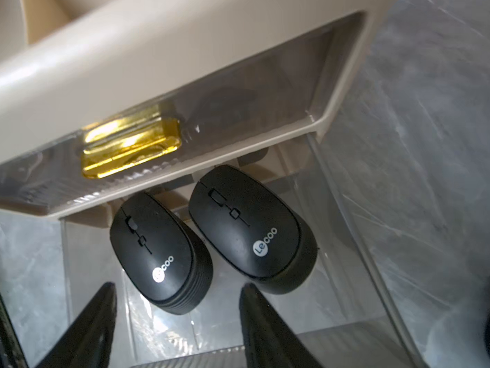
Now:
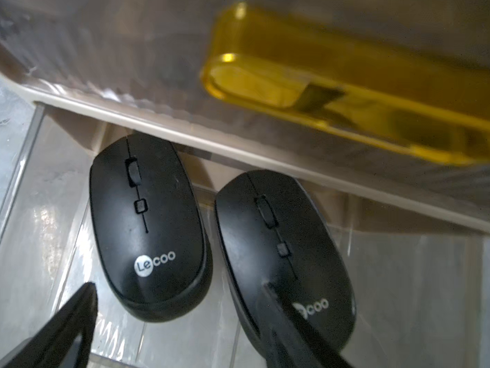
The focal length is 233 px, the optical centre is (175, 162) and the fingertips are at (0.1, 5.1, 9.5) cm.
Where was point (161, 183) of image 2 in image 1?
[148, 220]
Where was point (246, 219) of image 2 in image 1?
[208, 209]
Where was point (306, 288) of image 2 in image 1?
[258, 228]
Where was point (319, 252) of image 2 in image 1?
[259, 202]
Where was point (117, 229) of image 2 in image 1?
[136, 263]
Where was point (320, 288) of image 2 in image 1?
[267, 223]
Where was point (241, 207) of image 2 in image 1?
[202, 204]
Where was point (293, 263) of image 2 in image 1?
[244, 218]
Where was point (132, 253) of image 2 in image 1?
[150, 271]
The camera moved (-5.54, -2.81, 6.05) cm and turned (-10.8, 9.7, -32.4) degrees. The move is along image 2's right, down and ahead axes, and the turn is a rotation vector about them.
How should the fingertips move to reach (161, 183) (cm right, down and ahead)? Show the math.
Match in image 1: (148, 220)
Lens distortion: small
With the camera's turn undone = (148, 220) rotated by (10.8, -9.7, 32.4) degrees = (94, 144)
Disparity in x = 94 - 161 = -67 px
Pixels from centre = 94 - 175 = -81 px
Depth = (focal length * move right - pixels from centre * move ahead) / disparity = (233 * (-5.54) - (-81) * 6.05) / (-67) = (-1290.82 - (-490.05)) / (-67) = -800.77 / (-67) = 12.0 cm
Right of the camera = (x - centre x) * depth / focal length = (161 - 175) * 12.0 / 233 = -0.7 cm
Down from the camera = (y - centre y) * depth / focal length = (183 - 162) * 12.0 / 233 = 1.1 cm
From the fingertips = (right, down, depth) - fingertips = (-0.7, 1.1, 12.0) - (0.1, 5.1, 9.5) = (-0.8, -4.0, 2.5) cm
If I closed now, would that point be between the fingertips? no
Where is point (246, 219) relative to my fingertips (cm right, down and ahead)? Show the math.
Match in image 1: (208, 209)
Lens distortion: small
With the camera's turn undone = (208, 209) rotated by (10.8, -9.7, 32.4) degrees = (152, 166)
Disparity in x = 152 - 246 = -94 px
Pixels from centre = 152 - 175 = -23 px
Depth = (focal length * move right - pixels from centre * move ahead) / disparity = (233 * (-5.54) - (-23) * 6.05) / (-94) = (-1290.82 - (-139.15)) / (-94) = -1151.67 / (-94) = 12.3 cm
Right of the camera ~ 3.7 cm
Down from the camera ~ 2.8 cm
From the fingertips = (right, down, depth) - fingertips = (3.7, 2.8, 12.3) - (0.1, 5.1, 9.5) = (3.6, -2.3, 2.8) cm
If I closed now, would that point be between the fingertips? no
